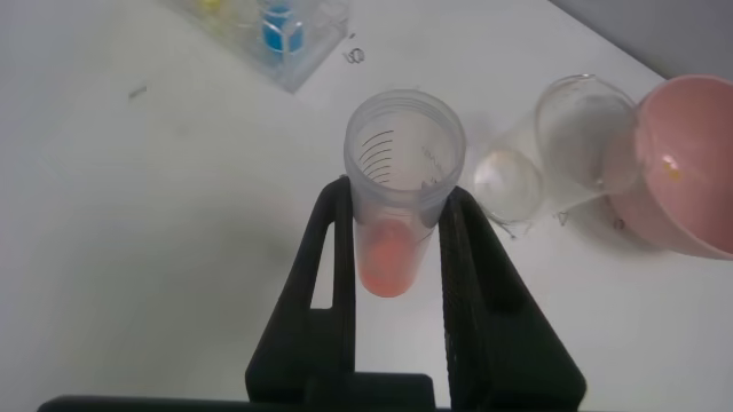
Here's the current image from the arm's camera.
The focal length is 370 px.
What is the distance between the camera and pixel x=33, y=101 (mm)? It's 295 mm away.
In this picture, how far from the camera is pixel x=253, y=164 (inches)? I'd say 12 in.
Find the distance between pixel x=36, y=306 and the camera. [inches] Somewhere near 10 in.
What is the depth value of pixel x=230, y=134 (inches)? Around 12 in.
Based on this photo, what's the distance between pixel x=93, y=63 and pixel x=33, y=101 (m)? Roughly 0.05 m.
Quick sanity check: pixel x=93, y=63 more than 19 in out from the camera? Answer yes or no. No.
